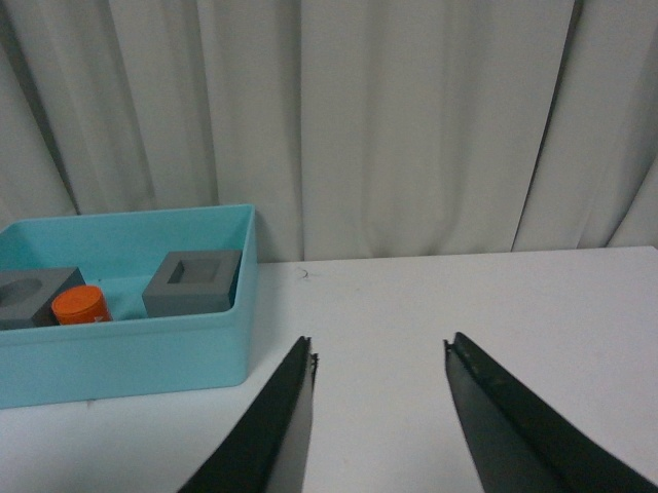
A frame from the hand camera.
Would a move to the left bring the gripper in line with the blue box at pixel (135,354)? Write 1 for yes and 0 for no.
1
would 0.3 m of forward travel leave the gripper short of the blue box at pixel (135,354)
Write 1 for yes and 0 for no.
0
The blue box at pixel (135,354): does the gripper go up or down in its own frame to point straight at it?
down
